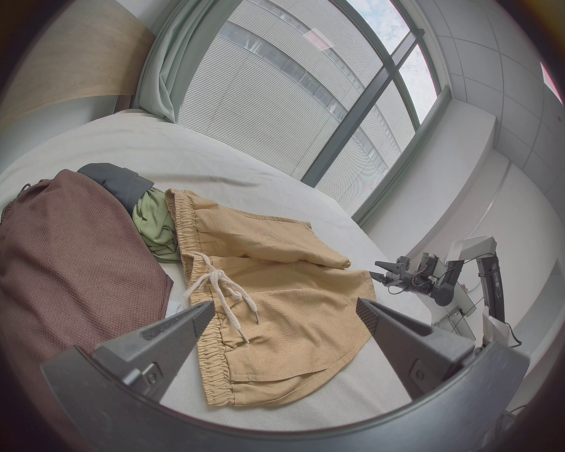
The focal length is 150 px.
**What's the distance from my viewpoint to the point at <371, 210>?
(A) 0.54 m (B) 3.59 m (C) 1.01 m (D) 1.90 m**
D

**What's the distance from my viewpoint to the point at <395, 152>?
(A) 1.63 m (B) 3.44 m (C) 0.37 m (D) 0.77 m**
A

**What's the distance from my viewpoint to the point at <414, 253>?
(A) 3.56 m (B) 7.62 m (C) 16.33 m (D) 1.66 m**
D

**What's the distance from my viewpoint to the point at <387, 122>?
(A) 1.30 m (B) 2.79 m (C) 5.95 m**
A

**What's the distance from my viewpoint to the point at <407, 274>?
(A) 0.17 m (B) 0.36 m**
B

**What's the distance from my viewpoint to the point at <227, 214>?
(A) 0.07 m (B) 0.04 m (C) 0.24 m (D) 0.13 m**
C

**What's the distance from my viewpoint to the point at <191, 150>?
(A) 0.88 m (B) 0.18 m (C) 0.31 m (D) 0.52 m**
D

